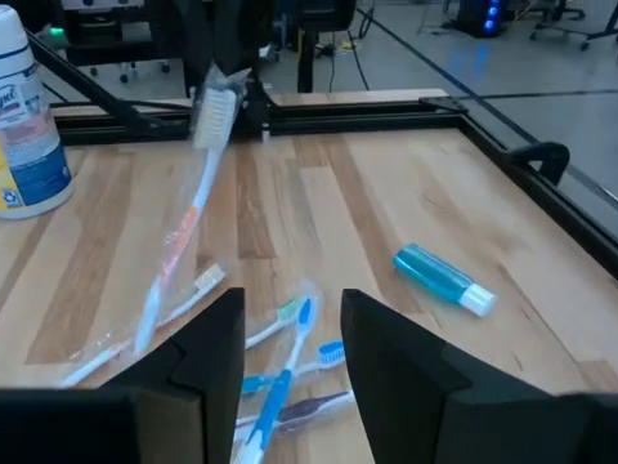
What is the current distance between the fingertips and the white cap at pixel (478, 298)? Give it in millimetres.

310 millimetres from the fingertips.

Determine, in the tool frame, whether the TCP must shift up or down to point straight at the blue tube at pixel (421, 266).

Move the gripper down.

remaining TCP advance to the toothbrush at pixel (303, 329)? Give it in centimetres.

Around 18.7 centimetres to go.

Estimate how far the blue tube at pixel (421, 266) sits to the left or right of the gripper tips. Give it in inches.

That's 5.8 inches right.

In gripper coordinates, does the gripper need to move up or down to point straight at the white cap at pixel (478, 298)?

It's down.

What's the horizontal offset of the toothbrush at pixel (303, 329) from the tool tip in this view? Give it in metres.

Approximately 0.028 metres right.

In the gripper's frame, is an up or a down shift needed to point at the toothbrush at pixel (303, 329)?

Shift down.

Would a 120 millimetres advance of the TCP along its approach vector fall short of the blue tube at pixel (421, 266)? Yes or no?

Yes.

